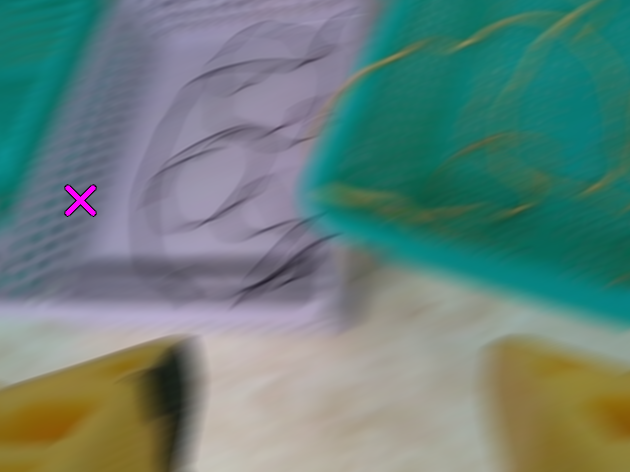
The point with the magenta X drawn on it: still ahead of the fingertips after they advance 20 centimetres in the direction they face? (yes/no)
Yes.
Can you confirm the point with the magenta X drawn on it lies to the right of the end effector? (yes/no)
No.
